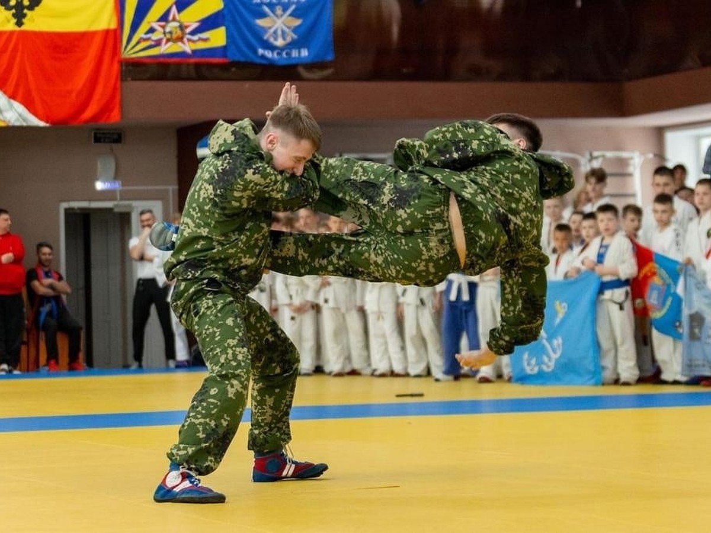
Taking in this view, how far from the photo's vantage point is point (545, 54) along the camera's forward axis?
16.6 meters

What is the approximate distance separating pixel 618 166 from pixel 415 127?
323 centimetres

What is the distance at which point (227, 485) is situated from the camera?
5117mm

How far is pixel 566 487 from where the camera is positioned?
4.88m

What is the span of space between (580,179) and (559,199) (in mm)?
5997

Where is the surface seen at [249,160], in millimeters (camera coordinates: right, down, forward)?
(-401, -399, 4676)

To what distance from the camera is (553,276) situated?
11672 mm

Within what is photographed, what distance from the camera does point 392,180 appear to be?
187 inches

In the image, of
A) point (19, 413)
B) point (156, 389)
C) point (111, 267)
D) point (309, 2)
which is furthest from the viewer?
point (111, 267)

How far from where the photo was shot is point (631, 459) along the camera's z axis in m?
5.71

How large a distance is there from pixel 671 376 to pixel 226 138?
703 cm

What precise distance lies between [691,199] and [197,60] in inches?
255

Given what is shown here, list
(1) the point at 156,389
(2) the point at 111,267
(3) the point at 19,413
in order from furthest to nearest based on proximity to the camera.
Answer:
(2) the point at 111,267
(1) the point at 156,389
(3) the point at 19,413

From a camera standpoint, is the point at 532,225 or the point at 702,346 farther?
the point at 702,346

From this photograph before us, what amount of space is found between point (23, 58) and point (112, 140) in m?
3.22

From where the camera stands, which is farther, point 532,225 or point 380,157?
point 380,157

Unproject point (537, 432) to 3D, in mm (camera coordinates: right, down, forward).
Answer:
(1039, 951, 7090)

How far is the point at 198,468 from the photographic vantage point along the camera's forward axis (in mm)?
4531

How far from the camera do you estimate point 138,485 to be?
16.6 ft

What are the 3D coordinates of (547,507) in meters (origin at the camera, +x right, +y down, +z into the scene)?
(0.68, 0.85, 4.37)

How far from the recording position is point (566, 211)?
14.3 meters

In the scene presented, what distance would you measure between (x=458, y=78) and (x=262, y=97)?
265 cm

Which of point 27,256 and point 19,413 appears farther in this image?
point 27,256
